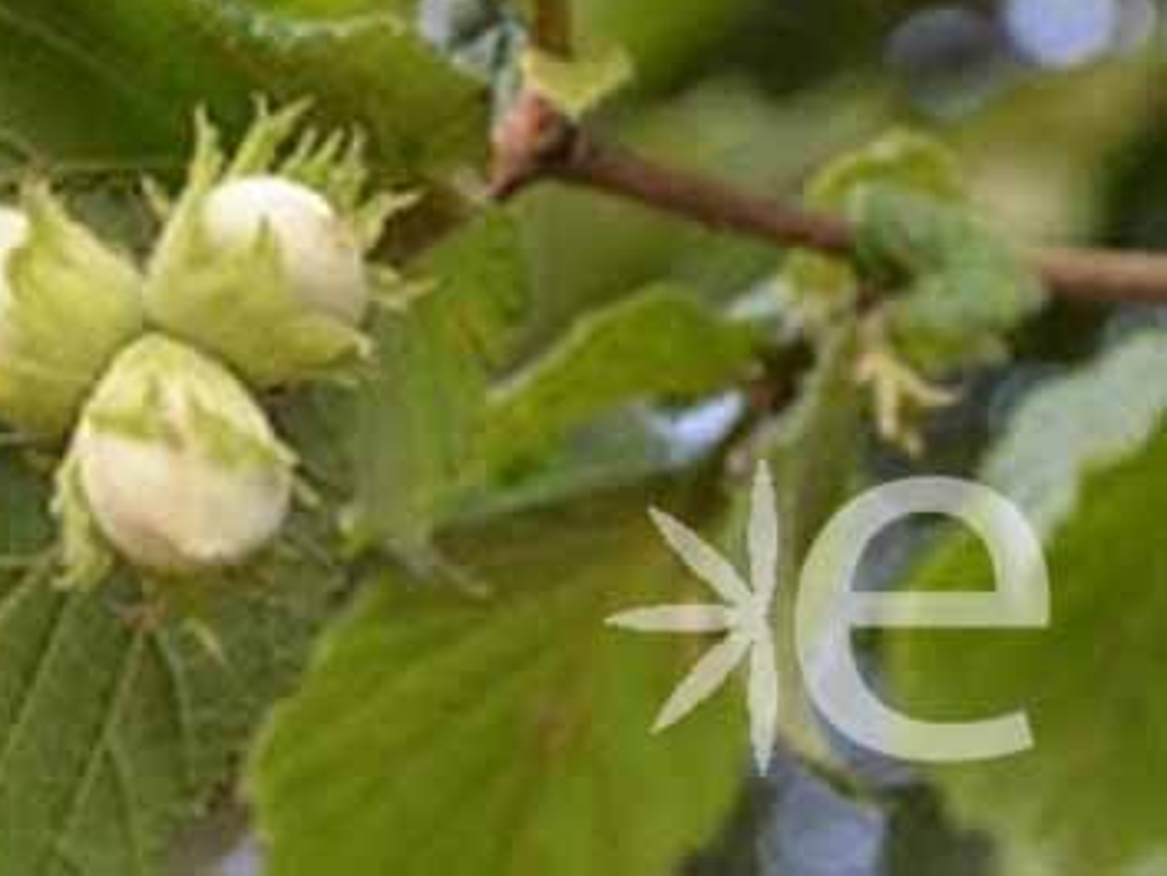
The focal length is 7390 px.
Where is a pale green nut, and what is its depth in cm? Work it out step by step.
Location: (272, 256)
Opposite edges: (252, 381), (292, 114)
Span in pixels = sqrt((292 - 252)^2 + (381 - 114)^2) = 270 px
Actual span ≈ 2.2 cm
Depth = focal length * actual span / span in pixels = 7390 * 2.2 / 270 = 60.2 cm
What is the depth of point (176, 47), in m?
0.650
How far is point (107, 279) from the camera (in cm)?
61.9
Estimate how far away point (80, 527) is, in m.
0.606
